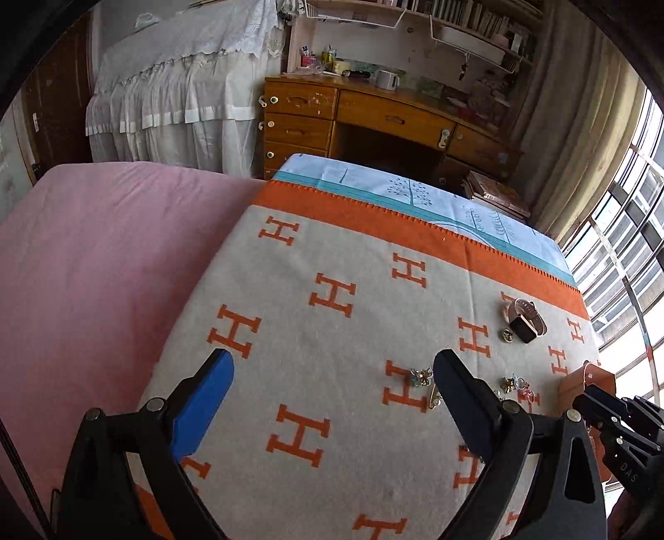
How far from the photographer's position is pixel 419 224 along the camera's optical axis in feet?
1.220

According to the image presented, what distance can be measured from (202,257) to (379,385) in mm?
388

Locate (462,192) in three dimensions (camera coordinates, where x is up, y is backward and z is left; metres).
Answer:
(0.368, -0.902, -0.544)

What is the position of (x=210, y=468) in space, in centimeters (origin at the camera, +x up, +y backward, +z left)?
(-15.4, -15.2, 9.9)

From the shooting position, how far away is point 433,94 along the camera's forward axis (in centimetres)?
109.8

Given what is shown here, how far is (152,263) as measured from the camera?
413 millimetres

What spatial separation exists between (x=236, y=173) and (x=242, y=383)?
122.4cm

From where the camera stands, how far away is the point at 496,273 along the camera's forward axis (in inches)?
13.11

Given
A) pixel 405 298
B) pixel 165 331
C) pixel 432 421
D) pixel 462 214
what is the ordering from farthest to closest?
pixel 462 214
pixel 165 331
pixel 405 298
pixel 432 421

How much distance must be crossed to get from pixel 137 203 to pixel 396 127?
979 millimetres

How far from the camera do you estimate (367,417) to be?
0.199m

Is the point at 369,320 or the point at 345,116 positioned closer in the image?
the point at 369,320

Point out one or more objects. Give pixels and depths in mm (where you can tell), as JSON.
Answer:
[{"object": "brooch", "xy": [421, 376], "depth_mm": 216}, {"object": "pink sheet", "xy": [104, 270]}]

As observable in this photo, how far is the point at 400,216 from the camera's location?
375mm

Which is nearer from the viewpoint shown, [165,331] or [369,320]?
[369,320]

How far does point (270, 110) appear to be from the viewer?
94.8cm

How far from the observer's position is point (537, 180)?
0.727 metres

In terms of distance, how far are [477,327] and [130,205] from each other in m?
0.795
